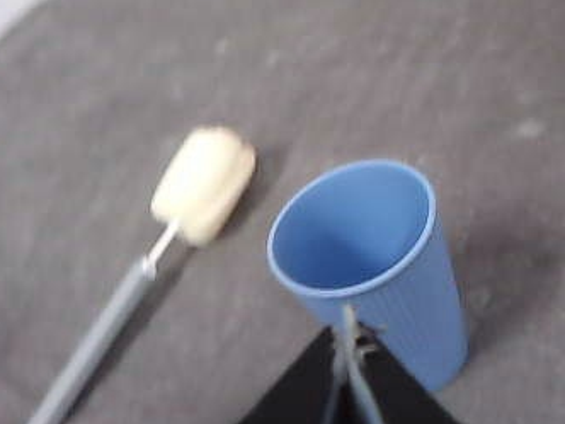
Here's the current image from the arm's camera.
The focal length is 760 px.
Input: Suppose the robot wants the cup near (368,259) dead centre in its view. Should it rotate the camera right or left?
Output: right
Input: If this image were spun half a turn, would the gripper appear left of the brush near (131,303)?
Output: yes
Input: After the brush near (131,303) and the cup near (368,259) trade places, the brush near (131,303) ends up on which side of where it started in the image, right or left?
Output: right
